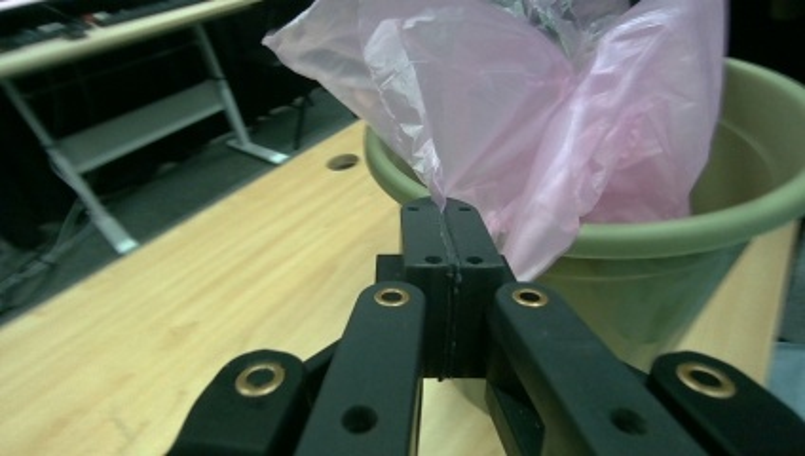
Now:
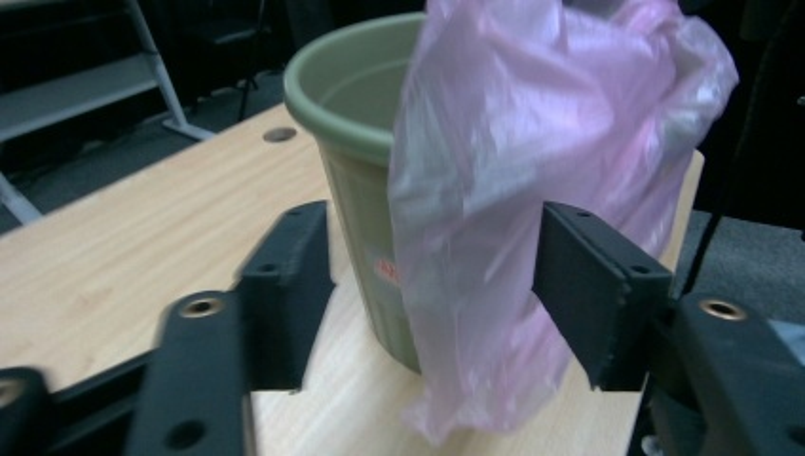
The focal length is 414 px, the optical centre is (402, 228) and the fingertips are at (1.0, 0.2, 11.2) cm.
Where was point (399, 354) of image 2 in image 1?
[477, 400]
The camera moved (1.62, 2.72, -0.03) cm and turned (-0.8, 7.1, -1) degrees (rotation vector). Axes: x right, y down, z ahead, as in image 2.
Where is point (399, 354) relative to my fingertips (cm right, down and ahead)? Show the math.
Same point in image 1: (477, 400)
Lens distortion: small
With the camera's turn undone = (477, 400) rotated by (0.8, -7.1, 1) degrees = (422, 392)
Disparity in y = 392 - 354 = 38 px
Pixels from centre = 392 - 228 = 164 px
Depth = (focal length × move down - pixels from centre × move ahead) / disparity = (414 × 2.72 - 164 × (-0.03)) / 38 = (1126.08 - (-4.92)) / 38 = 1131 / 38 = 29.8 cm
Right of the camera = (x - centre x) × depth / focal length = (399 - 402) × 29.8 / 414 = -0.2 cm
Down from the camera = (y - centre y) × depth / focal length = (354 - 228) × 29.8 / 414 = 9.1 cm
From the fingertips = (right, down, depth) - fingertips = (-0.2, 9.1, 29.8) - (1.0, 0.2, 11.2) = (-1.2, 8.9, 18.6) cm
Between the fingers? no
